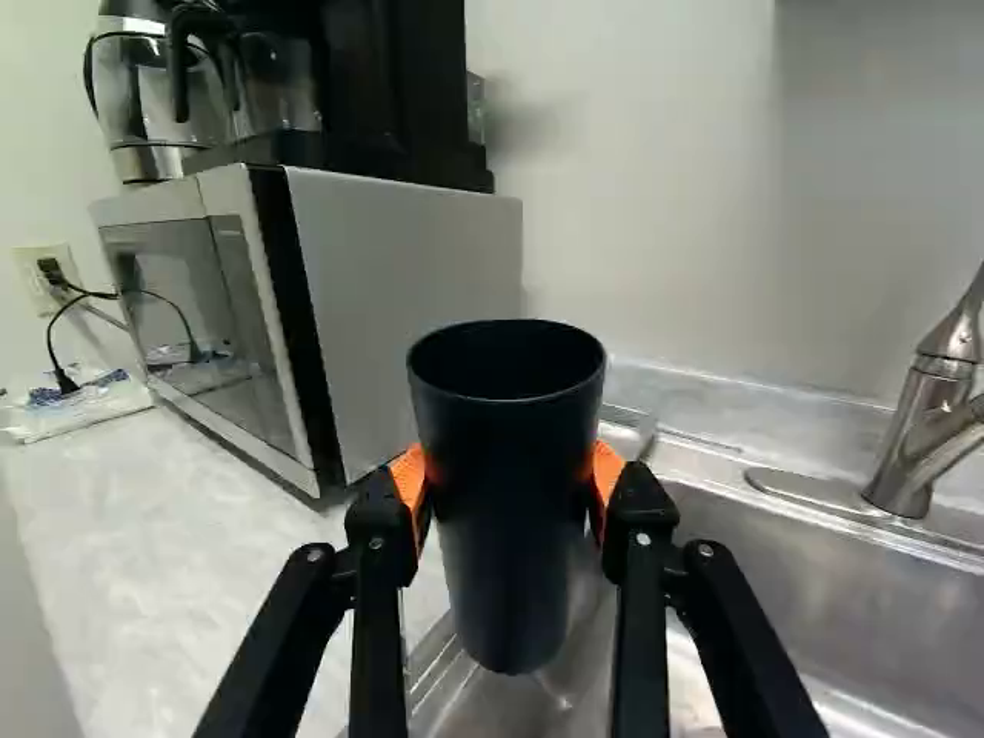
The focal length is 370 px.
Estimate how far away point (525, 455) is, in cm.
12.1
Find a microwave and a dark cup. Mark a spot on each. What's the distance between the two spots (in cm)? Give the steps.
Microwave: pixel (279, 288), depth ≈ 28.9 cm
Dark cup: pixel (500, 498), depth ≈ 12.9 cm
Difference in the image plane ≈ 21.3 cm
Depth difference = 28.9 - 12.9 = 16.0 cm
Total distance = sqrt(difference in the image plane^2 + depth difference^2) = sqrt(21.3^2 + 16.0^2) = 26.6 cm
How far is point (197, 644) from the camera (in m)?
0.26
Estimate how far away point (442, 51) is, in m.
0.40
